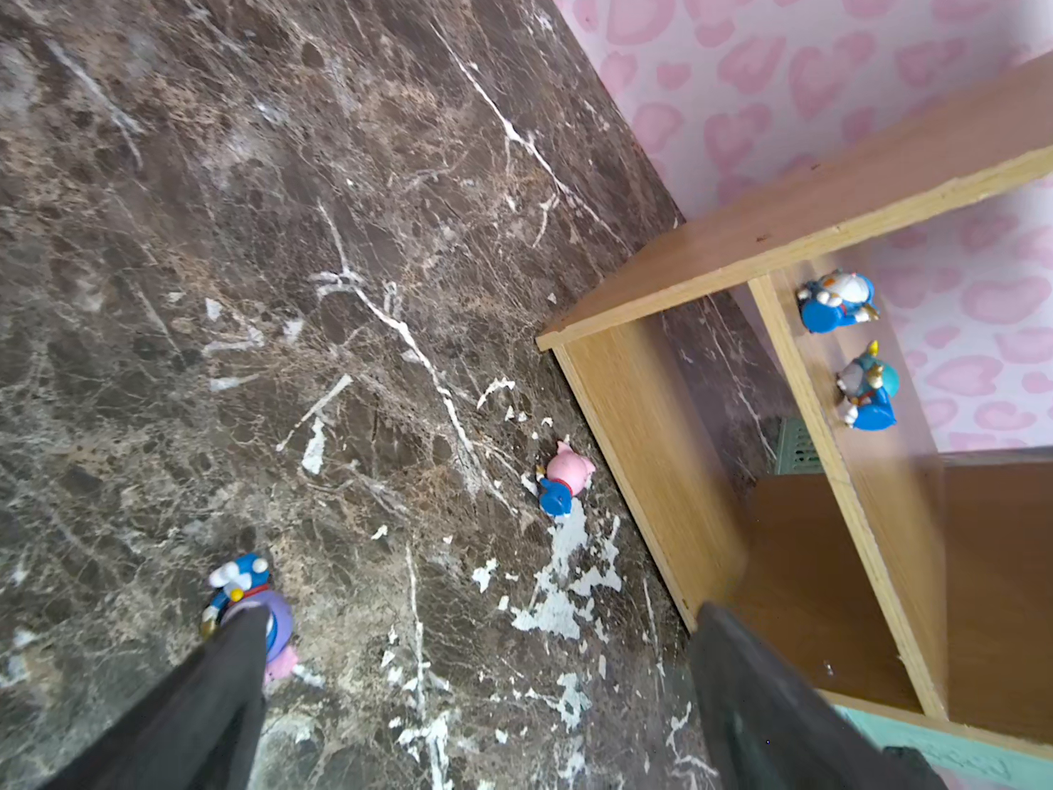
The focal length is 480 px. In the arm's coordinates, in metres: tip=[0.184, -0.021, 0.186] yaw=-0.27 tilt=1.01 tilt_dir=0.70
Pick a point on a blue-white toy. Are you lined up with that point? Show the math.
Blue-white toy: at (241, 585)
Going straight down, the gripper lands at: (240, 571)
Offset right in the picture ≈ 0.002 m
Offset up in the picture ≈ -0.006 m
Picture right, in the arm's axes = (cos(yaw), sin(yaw)) = (cos(-0.27), sin(-0.27)) = (0.964, -0.267)
Picture up, in the arm's axes = (-sin(yaw), cos(yaw)) = (0.267, 0.964)
Move = offset right × picture right + offset up × picture up = 0.002 × (0.964, -0.267) + (-0.006) × (0.267, 0.964) = (0.000, -0.006) m
Goal = tip + move = (0.184, -0.021) + (0.000, -0.006) = (0.184, -0.027) m
Distance to move = √(0.000² + (-0.006)²) = 0.006 m
Lined up (within 0.02 m)? 0.006 < 0.02, so yes
